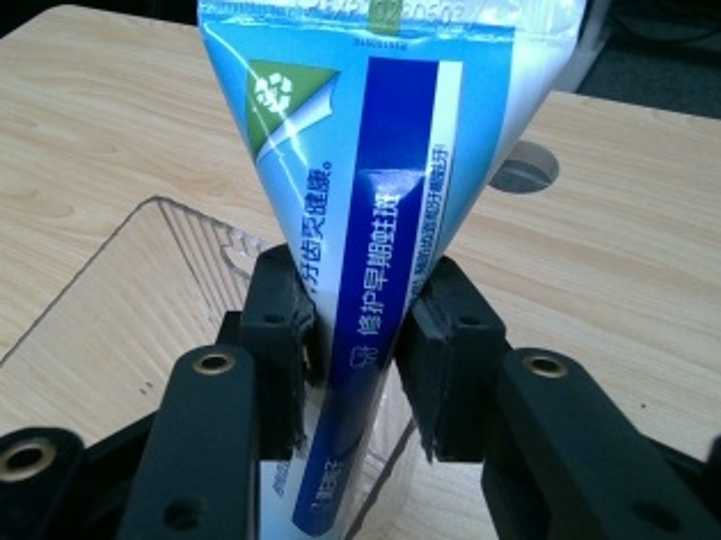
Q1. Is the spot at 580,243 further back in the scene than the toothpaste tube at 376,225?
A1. Yes

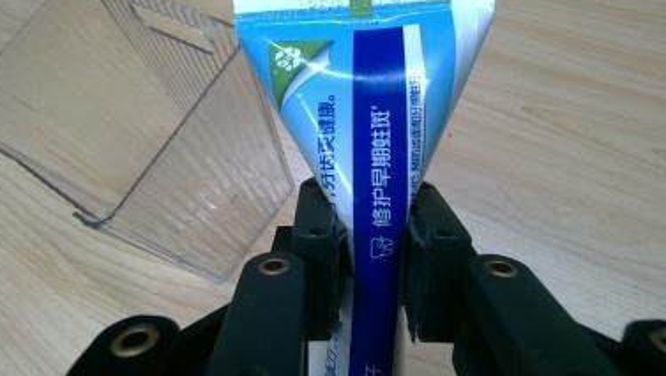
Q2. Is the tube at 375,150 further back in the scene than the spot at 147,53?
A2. No

